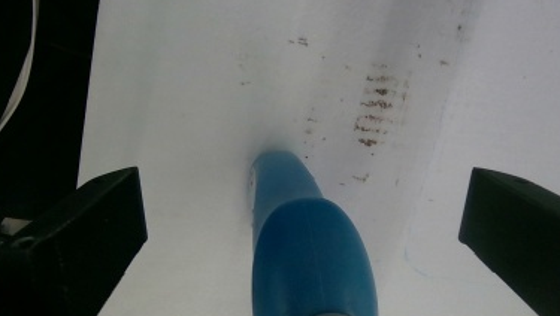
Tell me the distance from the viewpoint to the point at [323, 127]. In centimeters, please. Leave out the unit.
28.3
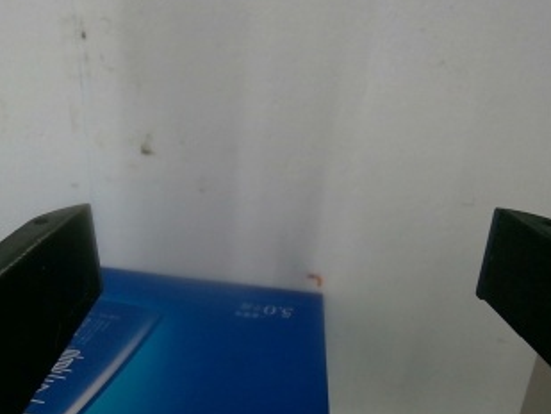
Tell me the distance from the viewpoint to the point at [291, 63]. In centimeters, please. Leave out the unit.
21.7
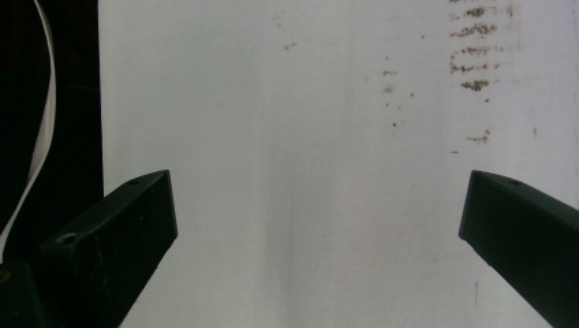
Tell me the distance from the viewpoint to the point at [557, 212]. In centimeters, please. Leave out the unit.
6.7
